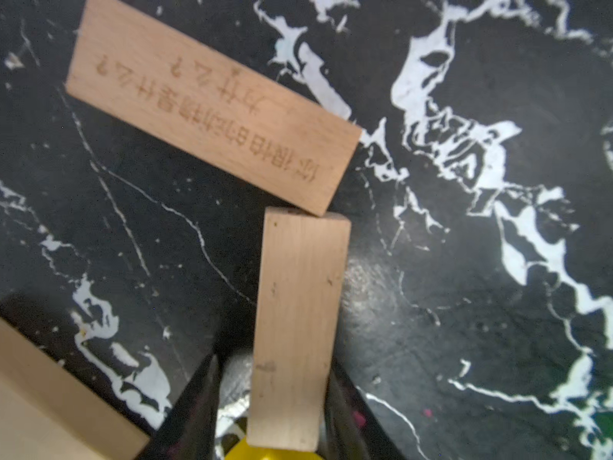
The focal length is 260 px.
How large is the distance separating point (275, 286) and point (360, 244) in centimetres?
3.4

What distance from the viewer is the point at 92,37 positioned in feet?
0.19

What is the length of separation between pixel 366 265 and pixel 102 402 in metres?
0.11

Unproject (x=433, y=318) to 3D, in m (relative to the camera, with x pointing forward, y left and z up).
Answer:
(0.100, -0.045, -0.030)

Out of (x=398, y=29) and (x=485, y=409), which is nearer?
(x=398, y=29)

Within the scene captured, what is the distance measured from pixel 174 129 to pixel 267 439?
94mm

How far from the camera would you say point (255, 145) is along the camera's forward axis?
0.07 m

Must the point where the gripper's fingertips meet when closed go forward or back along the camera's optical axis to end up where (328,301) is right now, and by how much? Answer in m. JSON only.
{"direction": "back", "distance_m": 0.019}

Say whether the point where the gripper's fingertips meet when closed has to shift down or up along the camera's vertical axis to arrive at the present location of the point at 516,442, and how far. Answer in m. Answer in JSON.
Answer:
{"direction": "down", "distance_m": 0.031}

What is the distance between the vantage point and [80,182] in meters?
0.08

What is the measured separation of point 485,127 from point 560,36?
0.03 m

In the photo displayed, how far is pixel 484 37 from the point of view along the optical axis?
0.268ft

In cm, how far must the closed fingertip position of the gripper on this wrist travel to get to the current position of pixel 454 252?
7.5

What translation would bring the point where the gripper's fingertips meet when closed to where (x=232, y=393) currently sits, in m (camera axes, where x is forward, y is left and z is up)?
(0.002, 0.017, -0.010)

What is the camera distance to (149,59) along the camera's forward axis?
0.06 m

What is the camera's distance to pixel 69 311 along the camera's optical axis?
84 millimetres

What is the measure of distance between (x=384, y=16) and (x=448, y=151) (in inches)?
1.67

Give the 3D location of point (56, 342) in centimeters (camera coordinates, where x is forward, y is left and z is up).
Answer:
(8.6, 9.4, -4.0)

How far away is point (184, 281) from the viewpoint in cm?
8.6

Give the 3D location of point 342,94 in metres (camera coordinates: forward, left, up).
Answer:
(0.080, -0.011, 0.039)

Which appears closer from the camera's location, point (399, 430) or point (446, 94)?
point (446, 94)

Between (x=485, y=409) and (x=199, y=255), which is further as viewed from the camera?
(x=485, y=409)

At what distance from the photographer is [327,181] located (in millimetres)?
72

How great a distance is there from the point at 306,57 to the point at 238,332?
0.09 meters

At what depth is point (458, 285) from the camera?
0.10 meters
